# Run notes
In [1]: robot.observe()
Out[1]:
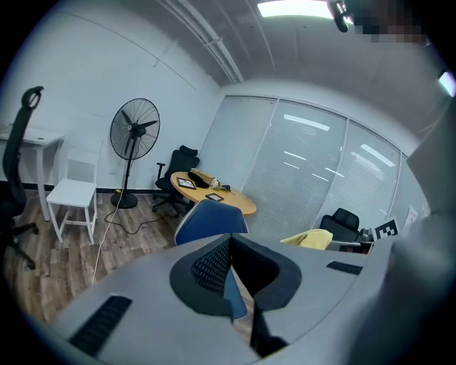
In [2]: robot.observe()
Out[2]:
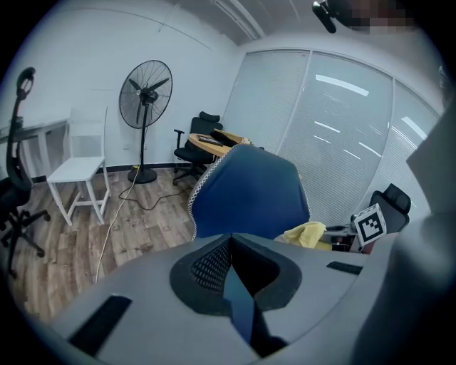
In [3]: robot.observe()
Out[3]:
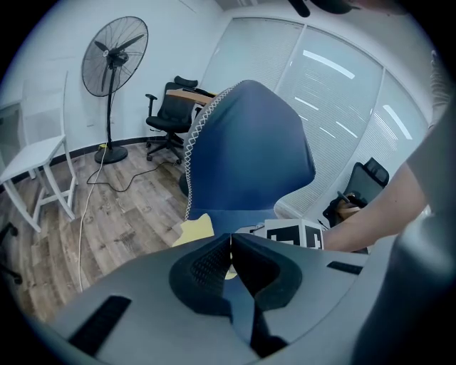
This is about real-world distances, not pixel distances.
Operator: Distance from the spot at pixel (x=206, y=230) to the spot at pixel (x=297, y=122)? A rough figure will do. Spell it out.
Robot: forty-three centimetres
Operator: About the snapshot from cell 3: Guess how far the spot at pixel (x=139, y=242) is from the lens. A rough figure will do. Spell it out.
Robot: forty-five centimetres
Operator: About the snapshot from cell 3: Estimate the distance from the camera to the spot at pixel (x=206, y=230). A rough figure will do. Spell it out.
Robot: twenty-five centimetres
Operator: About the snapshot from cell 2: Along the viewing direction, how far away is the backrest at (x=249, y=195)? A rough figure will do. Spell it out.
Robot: thirty-four centimetres
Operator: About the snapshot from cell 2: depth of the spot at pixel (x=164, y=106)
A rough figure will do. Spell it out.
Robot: eighty-three centimetres
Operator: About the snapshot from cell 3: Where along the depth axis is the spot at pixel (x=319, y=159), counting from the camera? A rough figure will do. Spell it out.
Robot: ninety-five centimetres
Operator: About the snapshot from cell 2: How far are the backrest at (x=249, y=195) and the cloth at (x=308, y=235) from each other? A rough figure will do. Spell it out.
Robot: twenty-two centimetres
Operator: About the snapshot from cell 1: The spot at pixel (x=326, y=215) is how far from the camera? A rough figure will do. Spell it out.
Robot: ninety-eight centimetres
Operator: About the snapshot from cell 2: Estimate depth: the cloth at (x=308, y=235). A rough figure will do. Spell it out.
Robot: twenty-five centimetres
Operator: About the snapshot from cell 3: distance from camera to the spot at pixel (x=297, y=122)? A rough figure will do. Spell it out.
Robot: thirty centimetres
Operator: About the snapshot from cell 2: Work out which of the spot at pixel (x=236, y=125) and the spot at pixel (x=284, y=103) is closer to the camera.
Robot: the spot at pixel (x=284, y=103)
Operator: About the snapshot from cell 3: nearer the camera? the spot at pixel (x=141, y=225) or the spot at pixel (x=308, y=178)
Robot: the spot at pixel (x=308, y=178)
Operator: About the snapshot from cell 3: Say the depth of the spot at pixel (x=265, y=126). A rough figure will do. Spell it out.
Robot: twenty-five centimetres
